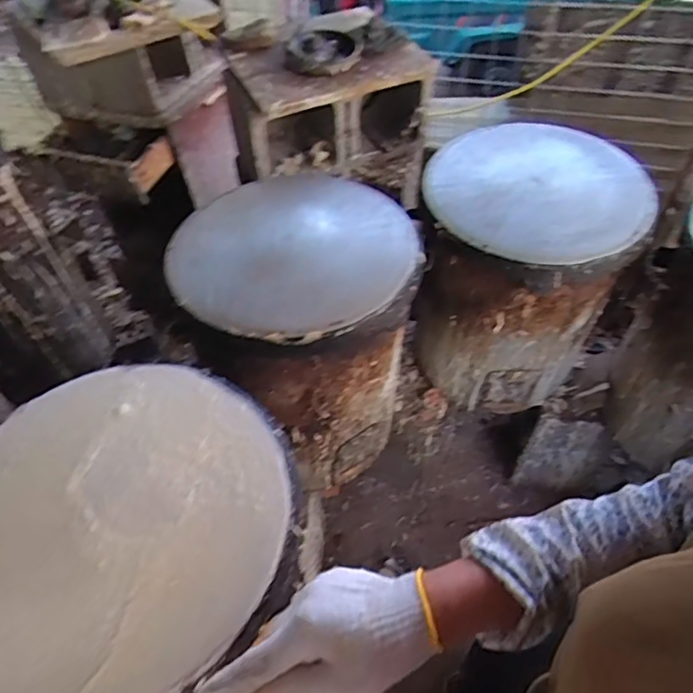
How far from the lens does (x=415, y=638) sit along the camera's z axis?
37.0 cm

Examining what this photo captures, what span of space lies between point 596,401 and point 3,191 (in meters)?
1.267

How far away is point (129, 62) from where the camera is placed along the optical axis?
3.719 feet

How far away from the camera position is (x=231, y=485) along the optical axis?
606mm

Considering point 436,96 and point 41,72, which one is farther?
point 436,96

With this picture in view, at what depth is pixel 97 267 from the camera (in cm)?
195.9

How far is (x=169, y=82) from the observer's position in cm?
127.3

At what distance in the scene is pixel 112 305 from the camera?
185.4cm

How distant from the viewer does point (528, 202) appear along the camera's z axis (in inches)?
36.51

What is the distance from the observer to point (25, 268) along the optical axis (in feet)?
3.745

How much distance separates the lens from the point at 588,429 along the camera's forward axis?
4.018 feet

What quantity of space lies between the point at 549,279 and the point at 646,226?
0.660 feet

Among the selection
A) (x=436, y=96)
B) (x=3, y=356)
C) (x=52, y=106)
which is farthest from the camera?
(x=436, y=96)

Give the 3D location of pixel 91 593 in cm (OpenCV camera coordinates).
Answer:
(-24.7, 24.0, 53.7)

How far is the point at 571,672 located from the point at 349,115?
0.969 m

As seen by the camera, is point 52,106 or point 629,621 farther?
point 52,106

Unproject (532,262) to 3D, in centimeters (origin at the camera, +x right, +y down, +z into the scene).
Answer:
(28.6, -12.9, 85.2)

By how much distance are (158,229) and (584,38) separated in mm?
1246

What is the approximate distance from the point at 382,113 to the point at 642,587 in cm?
101.4

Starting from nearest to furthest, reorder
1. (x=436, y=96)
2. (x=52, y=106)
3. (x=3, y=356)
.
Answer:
(x=3, y=356) < (x=52, y=106) < (x=436, y=96)

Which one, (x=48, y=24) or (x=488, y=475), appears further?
(x=488, y=475)

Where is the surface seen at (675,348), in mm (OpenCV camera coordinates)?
(560, 3, 941)

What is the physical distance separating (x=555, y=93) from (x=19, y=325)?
4.966ft
